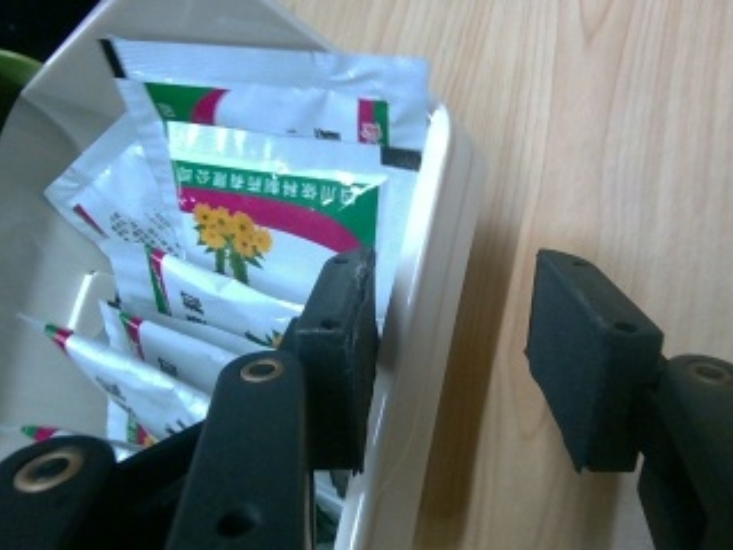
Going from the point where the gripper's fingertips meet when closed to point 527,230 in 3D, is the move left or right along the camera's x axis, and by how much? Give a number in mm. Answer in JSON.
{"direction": "right", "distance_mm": 32}

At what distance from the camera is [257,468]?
0.056 meters

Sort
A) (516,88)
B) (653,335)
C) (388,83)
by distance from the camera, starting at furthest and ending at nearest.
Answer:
1. (516,88)
2. (388,83)
3. (653,335)

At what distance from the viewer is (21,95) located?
0.587 feet

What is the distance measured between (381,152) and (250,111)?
0.126ft

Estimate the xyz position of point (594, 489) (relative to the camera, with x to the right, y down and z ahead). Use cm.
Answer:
(5.7, 5.4, 11.9)

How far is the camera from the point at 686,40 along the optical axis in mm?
131

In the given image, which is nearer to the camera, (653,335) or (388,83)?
(653,335)

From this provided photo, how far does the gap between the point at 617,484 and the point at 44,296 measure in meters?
0.195

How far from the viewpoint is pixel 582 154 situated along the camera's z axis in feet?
0.480

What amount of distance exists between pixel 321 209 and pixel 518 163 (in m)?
0.074

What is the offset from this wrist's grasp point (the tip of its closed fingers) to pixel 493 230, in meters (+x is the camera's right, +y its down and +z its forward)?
(0.023, -0.023, 0.052)

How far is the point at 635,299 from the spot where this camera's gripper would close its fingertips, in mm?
52

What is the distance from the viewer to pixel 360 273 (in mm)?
92

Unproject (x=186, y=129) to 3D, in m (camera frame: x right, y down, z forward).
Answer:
(-0.046, -0.038, 0.133)

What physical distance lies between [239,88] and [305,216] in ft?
0.114

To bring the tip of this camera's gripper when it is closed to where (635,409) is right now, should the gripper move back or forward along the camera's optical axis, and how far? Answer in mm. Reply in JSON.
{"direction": "back", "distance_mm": 41}

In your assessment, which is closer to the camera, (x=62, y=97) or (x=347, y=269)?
(x=347, y=269)

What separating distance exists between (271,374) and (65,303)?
15.1 cm

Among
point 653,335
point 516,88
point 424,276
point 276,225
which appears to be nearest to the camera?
point 653,335

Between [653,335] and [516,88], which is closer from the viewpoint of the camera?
[653,335]

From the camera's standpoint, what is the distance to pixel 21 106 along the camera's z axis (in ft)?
0.595

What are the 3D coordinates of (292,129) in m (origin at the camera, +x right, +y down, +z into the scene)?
(-0.019, -0.037, 0.129)

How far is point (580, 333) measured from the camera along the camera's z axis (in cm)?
7.8

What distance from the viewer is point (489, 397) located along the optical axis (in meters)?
0.148

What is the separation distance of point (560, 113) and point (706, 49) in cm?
4.3

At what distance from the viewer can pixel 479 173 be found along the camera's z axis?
4.28 inches
